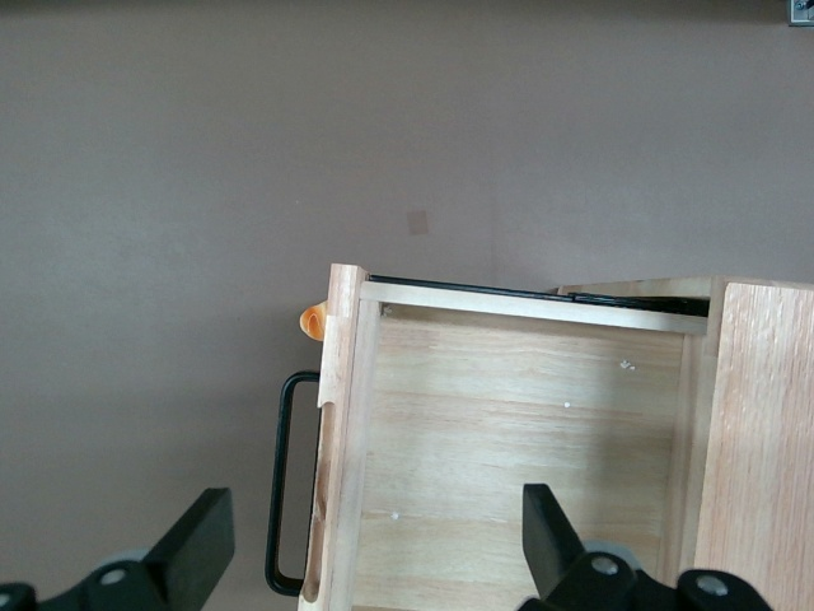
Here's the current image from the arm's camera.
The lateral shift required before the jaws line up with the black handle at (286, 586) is 3.1 in left.
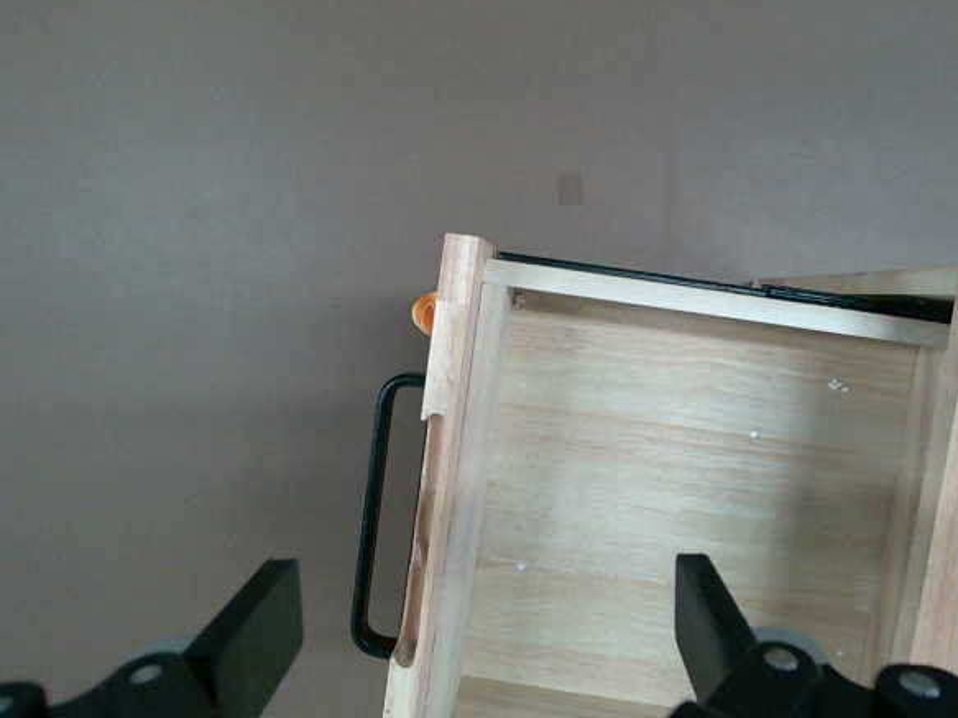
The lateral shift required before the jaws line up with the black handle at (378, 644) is 2.9 in left.
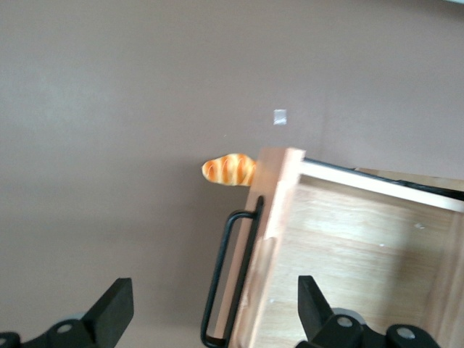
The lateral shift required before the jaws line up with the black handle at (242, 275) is 0.9 in right.
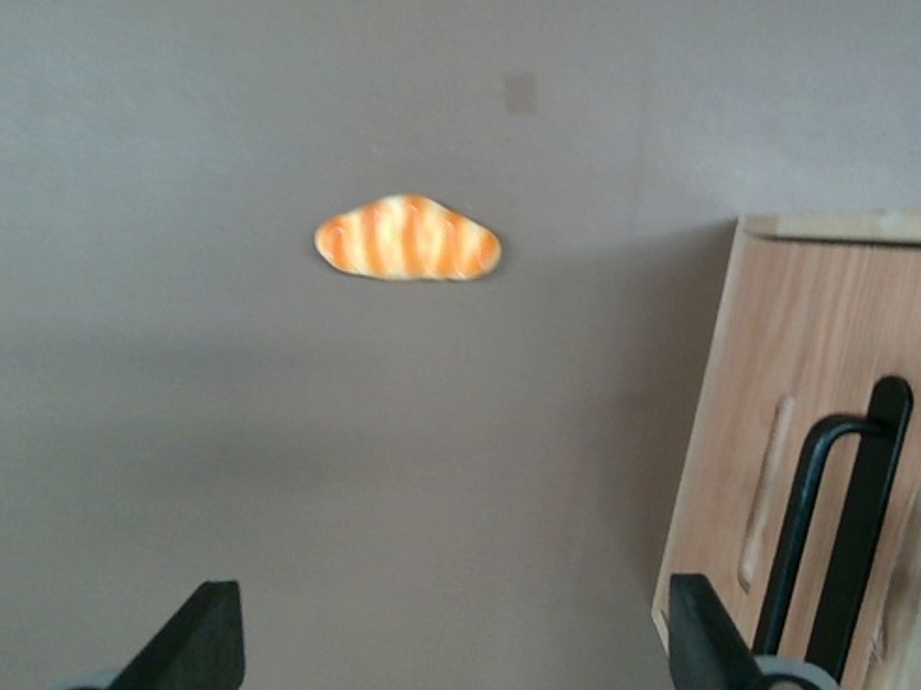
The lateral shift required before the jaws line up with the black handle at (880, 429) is 6.9 in right.
